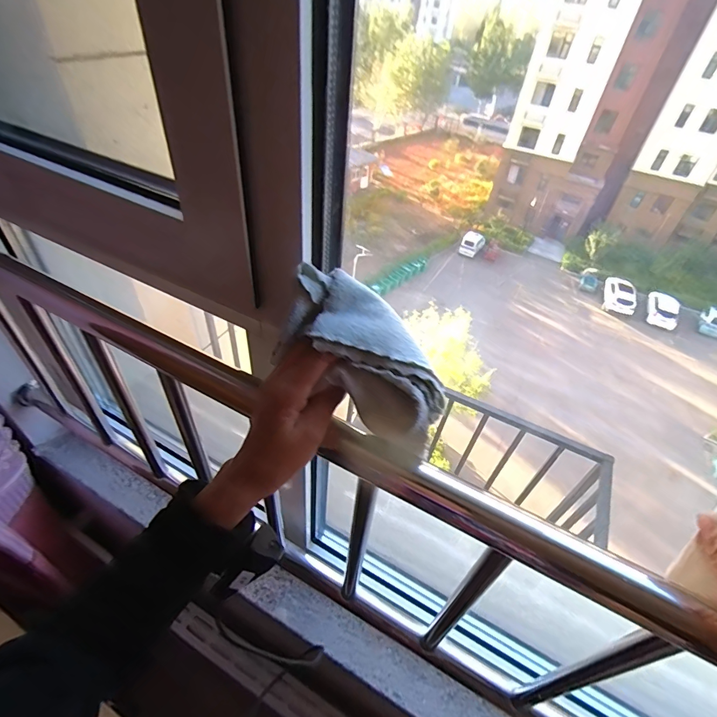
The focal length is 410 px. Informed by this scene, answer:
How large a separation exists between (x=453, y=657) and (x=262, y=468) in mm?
432

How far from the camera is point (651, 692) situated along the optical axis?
59.9 centimetres

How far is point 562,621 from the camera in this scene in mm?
682

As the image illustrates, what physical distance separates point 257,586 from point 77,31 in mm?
894

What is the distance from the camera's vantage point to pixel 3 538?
2.191 feet

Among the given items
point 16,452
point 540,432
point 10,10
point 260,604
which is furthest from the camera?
point 540,432

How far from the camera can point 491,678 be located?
520 millimetres

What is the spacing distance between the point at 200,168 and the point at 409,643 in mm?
666

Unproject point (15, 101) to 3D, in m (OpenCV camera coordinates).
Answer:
(-0.443, -0.333, 0.525)

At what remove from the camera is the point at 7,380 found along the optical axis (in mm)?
712

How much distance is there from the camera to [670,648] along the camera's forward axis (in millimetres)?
298

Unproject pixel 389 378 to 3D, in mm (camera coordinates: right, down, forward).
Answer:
(22, 14, 284)

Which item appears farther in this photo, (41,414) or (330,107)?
(41,414)

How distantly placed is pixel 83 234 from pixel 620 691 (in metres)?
1.011

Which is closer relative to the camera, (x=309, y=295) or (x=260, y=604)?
(x=309, y=295)

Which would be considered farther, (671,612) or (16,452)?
(16,452)

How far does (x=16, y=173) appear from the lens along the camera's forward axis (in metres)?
0.438

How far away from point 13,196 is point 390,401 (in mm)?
529

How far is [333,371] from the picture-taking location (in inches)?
11.68

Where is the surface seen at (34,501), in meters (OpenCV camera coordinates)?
(-0.732, 0.324, 0.918)

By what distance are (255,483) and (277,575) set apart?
0.501 metres

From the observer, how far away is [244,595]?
686 millimetres

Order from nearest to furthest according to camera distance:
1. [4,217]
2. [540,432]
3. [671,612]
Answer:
1. [671,612]
2. [4,217]
3. [540,432]
